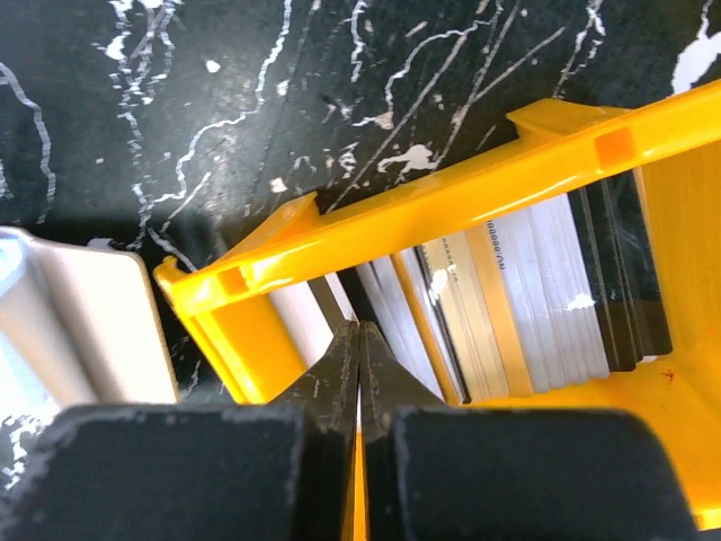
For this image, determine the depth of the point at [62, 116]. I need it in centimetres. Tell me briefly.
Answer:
From the viewpoint of this photo, the point at [62, 116] is 17.4 centimetres away.
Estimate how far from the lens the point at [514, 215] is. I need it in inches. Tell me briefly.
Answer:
The z-distance from the camera to the point at [514, 215] is 6.6 inches.
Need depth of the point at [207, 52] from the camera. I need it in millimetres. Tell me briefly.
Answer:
Relative to the camera, the point at [207, 52] sits at a depth of 159 millimetres.
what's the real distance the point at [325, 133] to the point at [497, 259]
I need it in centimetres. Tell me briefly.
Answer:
The Euclidean distance from the point at [325, 133] to the point at [497, 259] measures 8.3 centimetres.
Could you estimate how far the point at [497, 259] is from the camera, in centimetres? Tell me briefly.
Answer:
From the viewpoint of this photo, the point at [497, 259] is 17.5 centimetres away.
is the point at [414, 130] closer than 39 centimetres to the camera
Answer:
yes
